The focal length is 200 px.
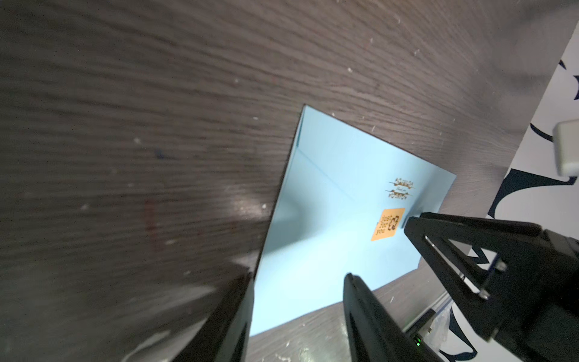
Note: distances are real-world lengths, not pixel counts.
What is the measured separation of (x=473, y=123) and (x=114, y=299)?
28.5 cm

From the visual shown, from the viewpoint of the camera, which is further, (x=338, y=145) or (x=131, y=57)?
(x=338, y=145)

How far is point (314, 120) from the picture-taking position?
0.286ft

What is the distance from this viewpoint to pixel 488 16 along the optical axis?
0.479ft

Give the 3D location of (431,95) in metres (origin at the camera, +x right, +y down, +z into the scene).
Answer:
(0.092, -0.050, 0.135)

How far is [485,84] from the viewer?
0.185 meters

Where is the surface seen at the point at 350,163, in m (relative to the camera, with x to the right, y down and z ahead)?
(0.031, -0.006, 0.111)

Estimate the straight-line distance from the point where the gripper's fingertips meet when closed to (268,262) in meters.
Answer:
0.017

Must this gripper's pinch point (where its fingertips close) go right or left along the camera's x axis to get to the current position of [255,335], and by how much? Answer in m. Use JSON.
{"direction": "left", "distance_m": 0.021}

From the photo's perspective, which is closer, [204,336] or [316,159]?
[204,336]

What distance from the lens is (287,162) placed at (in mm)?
87

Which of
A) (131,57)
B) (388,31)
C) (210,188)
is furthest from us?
(388,31)

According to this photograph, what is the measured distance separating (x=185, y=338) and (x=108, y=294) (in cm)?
4.0

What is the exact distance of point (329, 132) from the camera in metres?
0.094

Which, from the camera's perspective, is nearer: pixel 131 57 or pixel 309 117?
pixel 131 57

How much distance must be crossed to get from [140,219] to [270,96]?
0.184 ft

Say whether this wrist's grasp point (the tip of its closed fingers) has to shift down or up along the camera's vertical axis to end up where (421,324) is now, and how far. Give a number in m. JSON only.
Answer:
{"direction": "down", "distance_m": 0.192}

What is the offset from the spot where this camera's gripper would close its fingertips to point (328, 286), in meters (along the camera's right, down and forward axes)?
(0.025, 0.022, 0.047)

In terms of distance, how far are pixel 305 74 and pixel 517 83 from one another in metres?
0.324

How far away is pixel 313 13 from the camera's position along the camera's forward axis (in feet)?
0.234

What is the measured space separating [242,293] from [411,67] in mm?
136

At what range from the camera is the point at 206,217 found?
0.243 ft

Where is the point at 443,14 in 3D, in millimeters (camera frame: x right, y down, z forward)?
(85, -85, 114)

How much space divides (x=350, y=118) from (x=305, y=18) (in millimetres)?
45

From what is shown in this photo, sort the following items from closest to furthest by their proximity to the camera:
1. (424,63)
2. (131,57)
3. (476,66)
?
(131,57)
(424,63)
(476,66)

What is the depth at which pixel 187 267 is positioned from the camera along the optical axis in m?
0.076

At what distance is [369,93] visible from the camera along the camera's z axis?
0.331 ft
